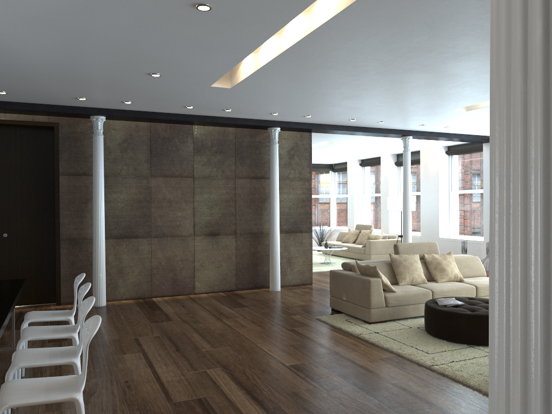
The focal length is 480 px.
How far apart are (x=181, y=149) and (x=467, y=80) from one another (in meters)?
4.60

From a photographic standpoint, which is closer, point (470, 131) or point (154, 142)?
point (154, 142)

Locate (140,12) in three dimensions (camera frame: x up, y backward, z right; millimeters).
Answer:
(1477, -3635, -1024)

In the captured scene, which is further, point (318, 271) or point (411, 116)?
point (318, 271)

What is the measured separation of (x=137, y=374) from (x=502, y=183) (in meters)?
4.40

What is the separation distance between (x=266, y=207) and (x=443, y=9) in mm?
5526

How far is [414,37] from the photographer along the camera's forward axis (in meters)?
4.23

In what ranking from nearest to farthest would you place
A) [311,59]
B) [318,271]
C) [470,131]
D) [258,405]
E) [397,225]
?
[258,405] → [311,59] → [470,131] → [318,271] → [397,225]

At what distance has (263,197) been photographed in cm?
871

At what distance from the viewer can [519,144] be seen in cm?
49

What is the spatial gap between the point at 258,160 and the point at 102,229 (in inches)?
116

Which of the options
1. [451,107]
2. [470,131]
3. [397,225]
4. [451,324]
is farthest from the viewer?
[397,225]

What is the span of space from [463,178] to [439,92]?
6.17 meters

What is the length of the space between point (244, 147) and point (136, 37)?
4451 millimetres

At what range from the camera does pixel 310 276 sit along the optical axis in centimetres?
912

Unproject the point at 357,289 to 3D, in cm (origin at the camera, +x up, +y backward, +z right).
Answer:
(-107, -625, 106)

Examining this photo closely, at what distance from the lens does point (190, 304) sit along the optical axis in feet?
24.3

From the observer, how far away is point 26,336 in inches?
156

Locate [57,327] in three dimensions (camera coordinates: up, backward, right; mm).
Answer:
(-1084, -4322, -1968)

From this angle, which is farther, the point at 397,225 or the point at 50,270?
the point at 397,225

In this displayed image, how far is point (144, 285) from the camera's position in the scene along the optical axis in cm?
786

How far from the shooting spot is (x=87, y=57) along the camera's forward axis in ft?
15.5

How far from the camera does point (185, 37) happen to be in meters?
4.19
